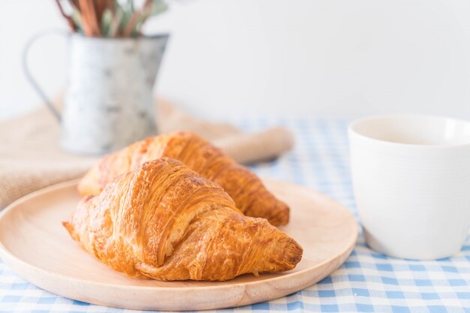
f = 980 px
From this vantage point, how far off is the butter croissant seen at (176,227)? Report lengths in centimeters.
It's 60.9 centimeters away.
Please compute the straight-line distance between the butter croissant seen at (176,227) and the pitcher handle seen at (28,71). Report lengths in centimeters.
Close to 35.8 centimeters.
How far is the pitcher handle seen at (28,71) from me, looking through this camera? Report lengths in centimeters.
Somewhere near 90.7 centimeters.
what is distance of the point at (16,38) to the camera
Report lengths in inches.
Somewhere near 43.8 inches.
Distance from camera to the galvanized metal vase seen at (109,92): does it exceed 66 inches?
no
